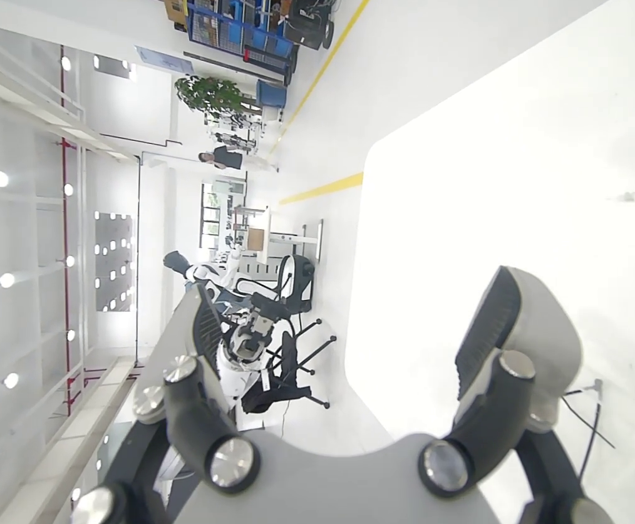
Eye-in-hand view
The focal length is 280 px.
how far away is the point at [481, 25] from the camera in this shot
118.3 cm
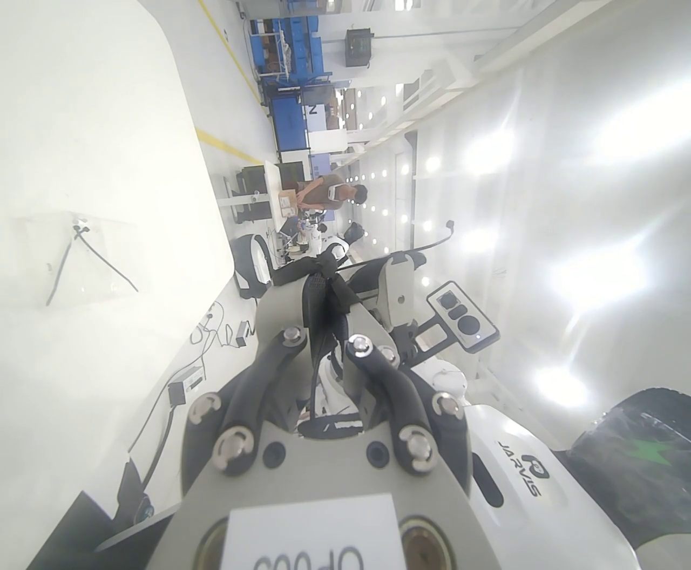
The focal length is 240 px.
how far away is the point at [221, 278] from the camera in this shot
67.9 cm
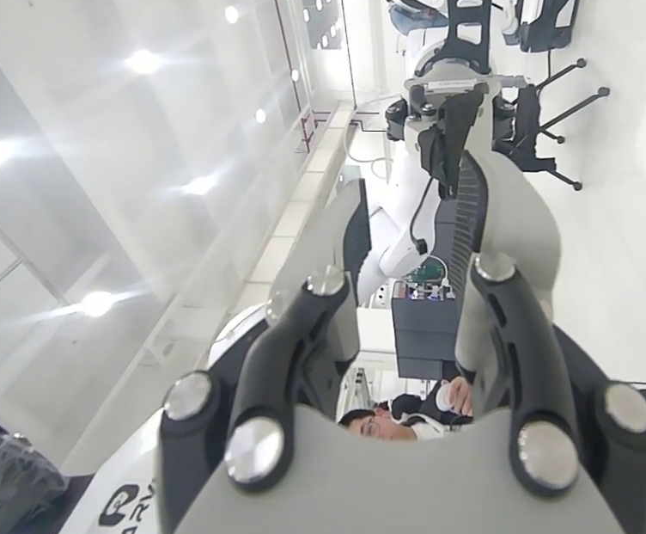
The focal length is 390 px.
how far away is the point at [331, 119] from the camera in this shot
701.5 cm
